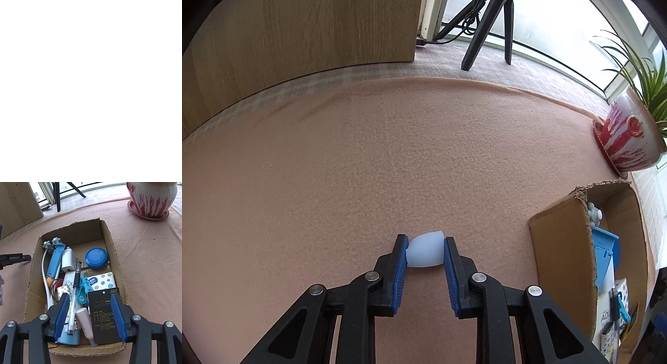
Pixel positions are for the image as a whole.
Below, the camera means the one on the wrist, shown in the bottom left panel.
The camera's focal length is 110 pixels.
<question>Estimate the blue round lid near 96,258's real width, not how big it looks in the image.
A. 0.4 inches
B. 4.2 inches
C. 2.0 inches
D. 0.9 inches</question>
<answer>C</answer>
<question>Which lies at a shorter distance from the camera: the tissue pack near 104,281 or the black card near 104,315?
A. the tissue pack
B. the black card</question>
<answer>B</answer>
<question>How far back from the lens is the pen near 75,286?
A. 22.1 inches
B. 7.7 inches
C. 37.6 inches
D. 13.0 inches</question>
<answer>B</answer>
